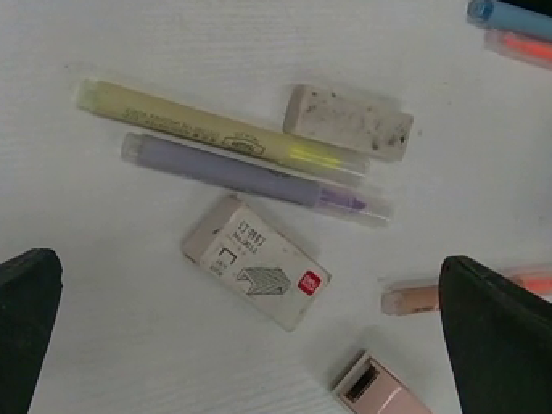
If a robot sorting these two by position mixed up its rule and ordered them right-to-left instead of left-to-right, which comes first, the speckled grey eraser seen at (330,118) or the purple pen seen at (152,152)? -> The speckled grey eraser
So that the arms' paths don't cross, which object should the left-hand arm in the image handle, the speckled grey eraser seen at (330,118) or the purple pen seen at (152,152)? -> The purple pen
